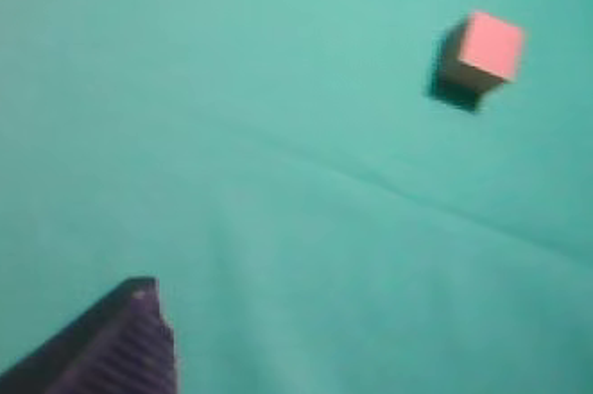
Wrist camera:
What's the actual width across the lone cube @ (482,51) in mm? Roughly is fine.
39 mm
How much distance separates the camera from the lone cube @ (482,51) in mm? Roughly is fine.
447 mm
